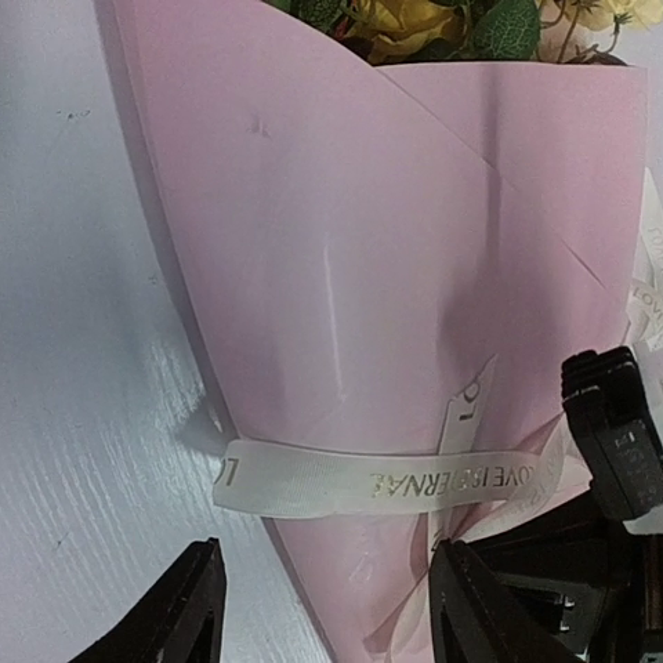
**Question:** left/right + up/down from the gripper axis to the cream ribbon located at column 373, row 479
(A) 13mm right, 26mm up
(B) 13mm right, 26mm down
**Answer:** B

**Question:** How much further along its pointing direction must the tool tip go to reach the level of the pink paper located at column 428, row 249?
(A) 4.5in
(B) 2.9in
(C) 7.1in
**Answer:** B

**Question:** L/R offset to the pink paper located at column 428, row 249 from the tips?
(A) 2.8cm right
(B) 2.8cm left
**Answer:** A

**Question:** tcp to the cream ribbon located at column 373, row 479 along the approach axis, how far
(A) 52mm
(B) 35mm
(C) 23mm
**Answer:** A

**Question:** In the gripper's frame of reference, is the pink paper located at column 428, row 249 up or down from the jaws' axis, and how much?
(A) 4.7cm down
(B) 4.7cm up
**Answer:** B

